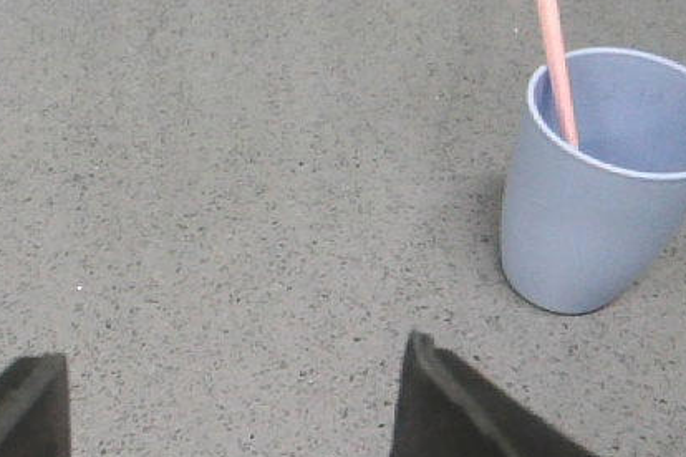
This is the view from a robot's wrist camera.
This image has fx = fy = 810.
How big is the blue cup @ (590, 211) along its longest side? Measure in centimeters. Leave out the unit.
11.7

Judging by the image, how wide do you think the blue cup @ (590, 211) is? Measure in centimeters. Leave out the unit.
7.4

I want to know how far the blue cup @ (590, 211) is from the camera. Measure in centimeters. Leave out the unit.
31.8

